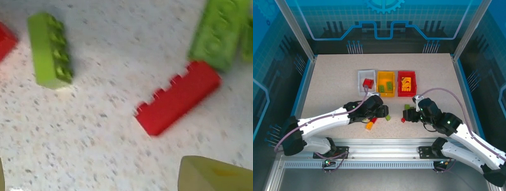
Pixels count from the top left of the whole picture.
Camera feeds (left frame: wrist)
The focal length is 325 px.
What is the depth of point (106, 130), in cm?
27.2
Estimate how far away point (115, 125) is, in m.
0.271
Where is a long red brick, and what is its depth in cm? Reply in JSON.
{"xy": [177, 96], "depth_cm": 22.8}
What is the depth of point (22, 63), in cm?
32.2
